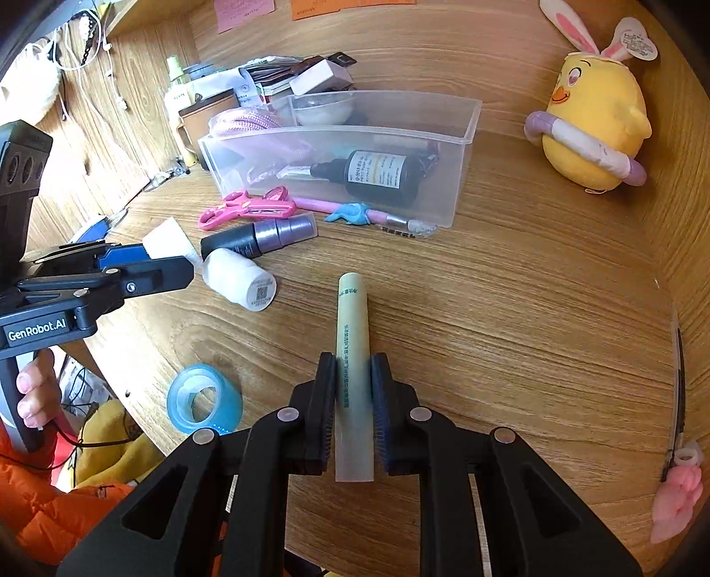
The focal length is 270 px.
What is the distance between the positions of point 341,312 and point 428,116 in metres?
0.258

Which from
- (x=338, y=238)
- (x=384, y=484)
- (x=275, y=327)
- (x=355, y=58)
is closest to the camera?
(x=384, y=484)

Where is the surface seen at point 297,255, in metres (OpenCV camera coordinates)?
(-0.038, -0.029, 0.195)

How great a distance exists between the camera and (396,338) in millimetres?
142

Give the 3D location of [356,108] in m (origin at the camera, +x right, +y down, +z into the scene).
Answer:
(0.008, -0.231, 0.283)

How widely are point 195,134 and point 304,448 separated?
1.364 ft

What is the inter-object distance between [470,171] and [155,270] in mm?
287

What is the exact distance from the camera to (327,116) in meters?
0.317

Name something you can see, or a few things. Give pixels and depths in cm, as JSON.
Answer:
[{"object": "purple-black bottle", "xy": [262, 238], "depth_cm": 18.6}, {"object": "white bottle", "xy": [240, 284], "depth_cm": 14.8}, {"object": "blue tape roll", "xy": [204, 400], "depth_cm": 13.1}, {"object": "pale green tube", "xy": [353, 351], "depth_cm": 12.0}]

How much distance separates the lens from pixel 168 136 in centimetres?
39.9

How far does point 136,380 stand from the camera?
0.464 feet

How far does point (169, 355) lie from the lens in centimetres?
15.3

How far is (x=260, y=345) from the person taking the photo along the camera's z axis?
0.494ft

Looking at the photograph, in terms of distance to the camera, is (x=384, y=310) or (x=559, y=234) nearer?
(x=384, y=310)

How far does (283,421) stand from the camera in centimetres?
7.4

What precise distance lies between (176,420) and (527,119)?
1.318ft

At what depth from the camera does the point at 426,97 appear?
23.5cm

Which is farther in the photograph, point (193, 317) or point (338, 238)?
point (338, 238)
